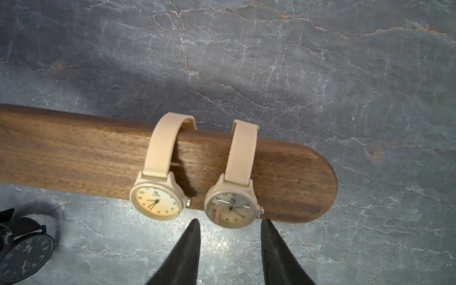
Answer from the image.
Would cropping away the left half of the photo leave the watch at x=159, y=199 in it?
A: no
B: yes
A: no

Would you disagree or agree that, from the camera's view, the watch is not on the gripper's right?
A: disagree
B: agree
B: agree

